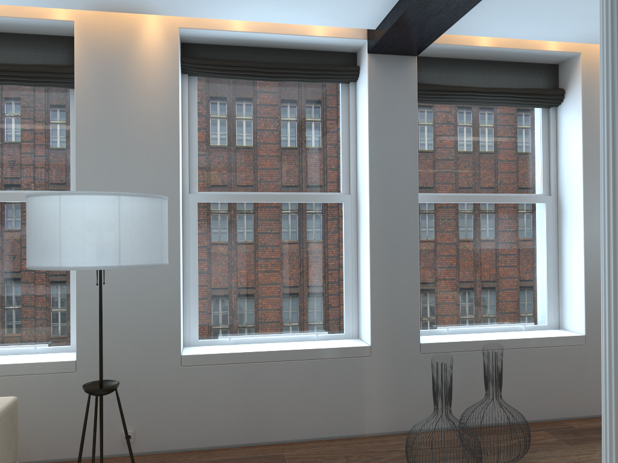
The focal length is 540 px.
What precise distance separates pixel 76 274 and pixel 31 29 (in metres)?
1.78

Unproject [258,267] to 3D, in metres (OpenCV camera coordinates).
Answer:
(-0.40, 0.28, 4.22)

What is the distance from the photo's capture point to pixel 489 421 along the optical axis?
12.5ft

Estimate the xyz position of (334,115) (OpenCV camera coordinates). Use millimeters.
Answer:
(210, -953, 4389)

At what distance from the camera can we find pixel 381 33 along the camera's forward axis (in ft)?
12.2

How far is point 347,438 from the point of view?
3.98m

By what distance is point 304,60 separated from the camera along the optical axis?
4.26 meters

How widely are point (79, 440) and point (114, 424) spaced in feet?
0.82

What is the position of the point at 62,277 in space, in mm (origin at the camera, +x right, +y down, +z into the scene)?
(-1818, 336, 3947)

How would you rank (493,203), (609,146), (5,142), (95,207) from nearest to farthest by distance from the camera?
(609,146), (95,207), (5,142), (493,203)

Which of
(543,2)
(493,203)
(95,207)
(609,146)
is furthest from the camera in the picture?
(493,203)

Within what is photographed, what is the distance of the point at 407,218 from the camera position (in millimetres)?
4106

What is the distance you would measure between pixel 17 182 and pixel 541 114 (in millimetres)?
4327

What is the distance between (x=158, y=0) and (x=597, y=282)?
13.0 feet

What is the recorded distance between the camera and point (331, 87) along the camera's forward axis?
14.4ft

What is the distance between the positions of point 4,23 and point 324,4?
87.0 inches

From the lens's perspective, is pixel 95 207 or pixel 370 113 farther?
pixel 370 113

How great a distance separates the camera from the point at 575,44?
4399 mm

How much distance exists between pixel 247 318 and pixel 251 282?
0.28 metres

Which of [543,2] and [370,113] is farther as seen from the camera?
[370,113]

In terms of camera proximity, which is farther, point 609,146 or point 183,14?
point 183,14

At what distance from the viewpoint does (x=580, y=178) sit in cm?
442

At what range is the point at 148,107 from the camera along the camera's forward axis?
376cm
